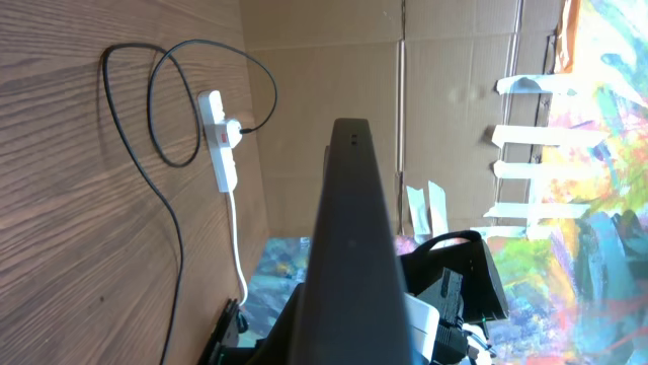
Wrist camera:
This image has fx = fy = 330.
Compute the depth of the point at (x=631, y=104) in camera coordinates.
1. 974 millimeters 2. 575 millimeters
1
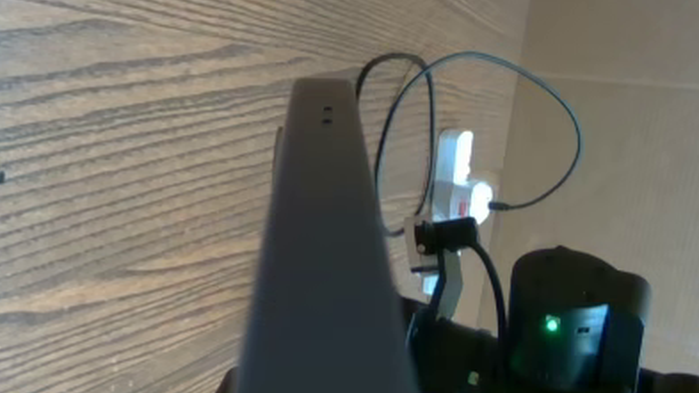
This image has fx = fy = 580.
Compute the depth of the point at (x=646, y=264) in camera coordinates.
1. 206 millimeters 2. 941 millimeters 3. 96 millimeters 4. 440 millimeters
2
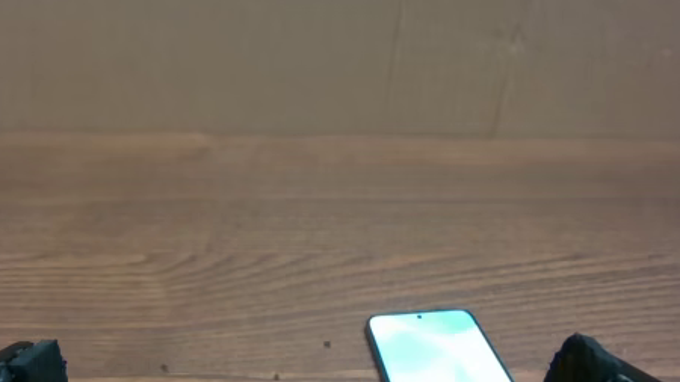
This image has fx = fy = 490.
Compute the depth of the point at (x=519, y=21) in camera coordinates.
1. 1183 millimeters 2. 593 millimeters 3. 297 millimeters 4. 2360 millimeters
2
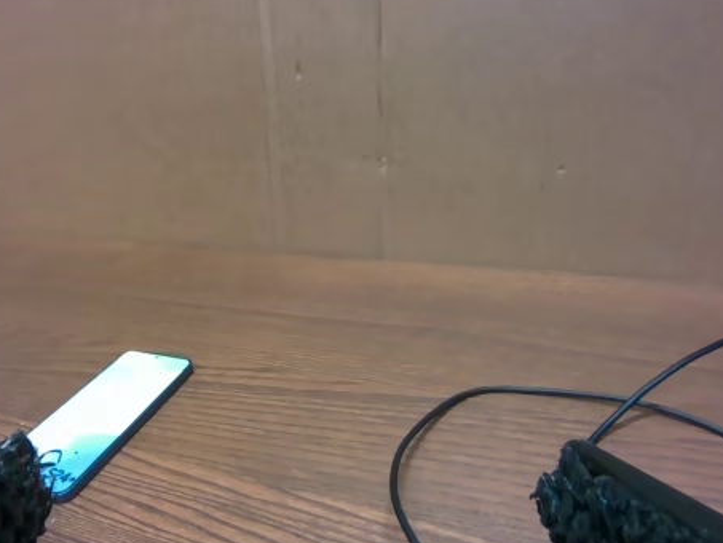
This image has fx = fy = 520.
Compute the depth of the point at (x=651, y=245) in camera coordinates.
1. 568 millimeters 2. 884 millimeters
1
